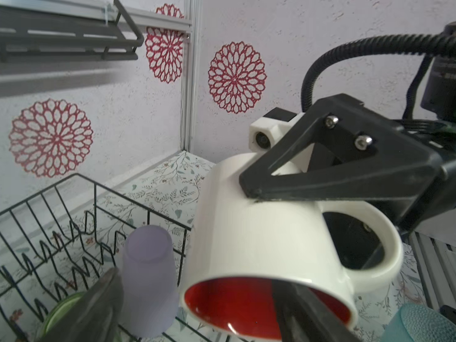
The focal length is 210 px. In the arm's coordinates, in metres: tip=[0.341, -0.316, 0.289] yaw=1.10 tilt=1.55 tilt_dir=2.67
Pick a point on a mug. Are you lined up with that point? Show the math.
Mug: at (255, 242)
Going straight down, the gripper lands at: (198, 280)
Error right in the image: about 0.023 m
Error up in the image: about 0.003 m
Image right, in the arm's axes = (cos(yaw), sin(yaw)) = (cos(1.10), sin(1.10)) = (0.454, 0.891)
Image up, in the arm's axes = (-sin(yaw), cos(yaw)) = (-0.891, 0.454)
Move = error right * image right + error up * image up = 0.023 * (0.454, 0.891) + 0.003 * (-0.891, 0.454) = (0.008, 0.022) m
Target = tip + move = (0.341, -0.316) + (0.008, 0.022) = (0.349, -0.294) m
Distance to move = sqrt(0.008^2 + 0.022^2) = 0.023 m
Lined up (within 0.02 m)? 0.023 >= 0.02, so no
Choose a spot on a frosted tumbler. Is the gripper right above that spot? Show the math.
Frosted tumbler: at (151, 296)
Going straight down, the gripper lands at: (198, 280)
Error right in the image: about -0.047 m
Error up in the image: about 0.097 m (as if seen from straight overhead; perspective puts the point's pixel below the landing spot)
Image right, in the arm's axes = (cos(yaw), sin(yaw)) = (cos(1.10), sin(1.10)) = (0.454, 0.891)
Image up, in the arm's axes = (-sin(yaw), cos(yaw)) = (-0.891, 0.454)
Move = error right * image right + error up * image up = -0.047 * (0.454, 0.891) + 0.097 * (-0.891, 0.454) = (-0.108, 0.002) m
Target = tip + move = (0.341, -0.316) + (-0.108, 0.002) = (0.233, -0.314) m
Distance to move = sqrt((-0.108)^2 + 0.002^2) = 0.108 m
Lined up (within 0.02 m)? 0.108 >= 0.02, so no
